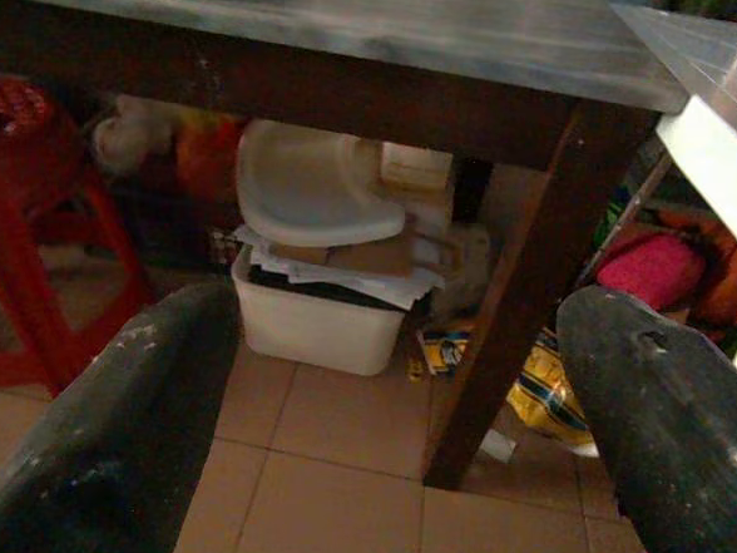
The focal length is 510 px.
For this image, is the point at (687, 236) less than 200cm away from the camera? yes
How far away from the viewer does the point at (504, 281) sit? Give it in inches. 20.7in
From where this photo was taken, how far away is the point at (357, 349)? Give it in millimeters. 889mm
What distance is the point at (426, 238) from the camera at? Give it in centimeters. 89.0cm
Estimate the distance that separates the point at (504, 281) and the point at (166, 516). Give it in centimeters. 48.6cm
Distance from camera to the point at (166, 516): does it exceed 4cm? yes
